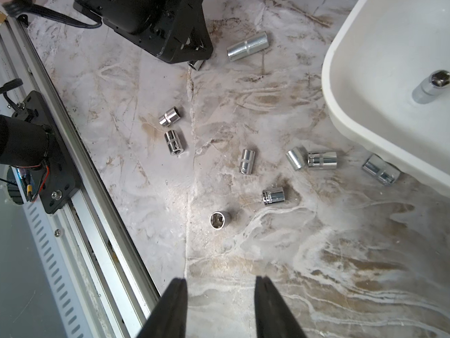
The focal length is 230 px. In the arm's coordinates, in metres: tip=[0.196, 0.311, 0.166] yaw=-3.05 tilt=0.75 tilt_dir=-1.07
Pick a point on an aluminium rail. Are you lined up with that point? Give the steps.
Aluminium rail: pixel (86, 161)
Going straight down, the gripper lands at: (273, 245)
Offset right in the image ≈ -0.269 m
Offset up in the image ≈ 0.098 m
Image right, in the arm's axes = (cos(yaw), sin(yaw)) = (cos(-3.05), sin(-3.05)) = (-0.996, -0.091)
Image up, in the arm's axes = (-sin(yaw), cos(yaw)) = (0.091, -0.996)
Move = offset right × image right + offset up × image up = -0.269 × (-0.996, -0.091) + 0.098 × (0.091, -0.996) = (0.277, -0.073) m
Target = tip + move = (0.196, 0.311) + (0.277, -0.073) = (0.473, 0.238) m
Distance to move = √(0.277² + (-0.073)²) = 0.286 m
Lined up (within 0.02 m)? 0.286 ≥ 0.02, so no
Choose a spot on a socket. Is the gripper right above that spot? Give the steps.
Socket: pixel (430, 85)
Going straight down, the gripper lands at: (273, 245)
Offset right in the image ≈ 0.134 m
Offset up in the image ≈ 0.124 m
Image right, in the arm's axes = (cos(yaw), sin(yaw)) = (cos(-3.05), sin(-3.05)) = (-0.996, -0.091)
Image up, in the arm's axes = (-sin(yaw), cos(yaw)) = (0.091, -0.996)
Move = offset right × image right + offset up × image up = 0.134 × (-0.996, -0.091) + 0.124 × (0.091, -0.996) = (-0.122, -0.136) m
Target = tip + move = (0.196, 0.311) + (-0.122, -0.136) = (0.074, 0.175) m
Distance to move = √((-0.122)² + (-0.136)²) = 0.183 m
Lined up (within 0.02 m)? 0.183 ≥ 0.02, so no
